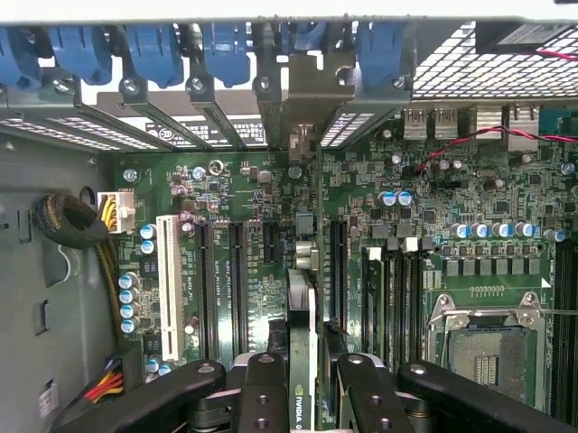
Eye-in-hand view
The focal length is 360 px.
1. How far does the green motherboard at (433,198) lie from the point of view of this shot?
approx. 22.0 centimetres
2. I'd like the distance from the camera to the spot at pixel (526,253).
approx. 22.2 centimetres
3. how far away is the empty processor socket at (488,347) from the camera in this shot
approx. 22.4 centimetres
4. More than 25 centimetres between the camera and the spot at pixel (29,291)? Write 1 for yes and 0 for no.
0
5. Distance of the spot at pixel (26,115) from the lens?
approx. 11.6 centimetres
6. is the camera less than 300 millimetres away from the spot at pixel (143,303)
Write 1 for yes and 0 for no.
1
